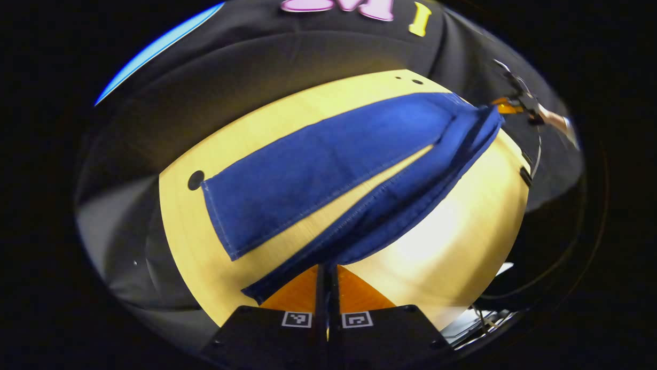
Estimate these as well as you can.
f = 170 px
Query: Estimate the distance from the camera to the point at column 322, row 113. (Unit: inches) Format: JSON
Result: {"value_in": 15.5}
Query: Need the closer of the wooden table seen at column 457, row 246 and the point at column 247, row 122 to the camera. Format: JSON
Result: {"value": "wooden table seen at column 457, row 246"}
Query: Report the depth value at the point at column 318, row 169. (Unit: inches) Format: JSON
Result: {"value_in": 11.7}
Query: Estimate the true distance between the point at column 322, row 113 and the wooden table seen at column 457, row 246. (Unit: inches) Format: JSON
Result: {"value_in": 17.3}
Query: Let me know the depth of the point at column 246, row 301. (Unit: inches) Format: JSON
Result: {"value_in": 7.2}
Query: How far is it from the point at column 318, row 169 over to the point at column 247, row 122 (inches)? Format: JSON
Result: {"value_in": 10.6}
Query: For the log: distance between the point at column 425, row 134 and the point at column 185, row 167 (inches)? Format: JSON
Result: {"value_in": 23.9}
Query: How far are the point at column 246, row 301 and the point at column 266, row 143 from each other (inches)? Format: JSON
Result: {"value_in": 13.7}
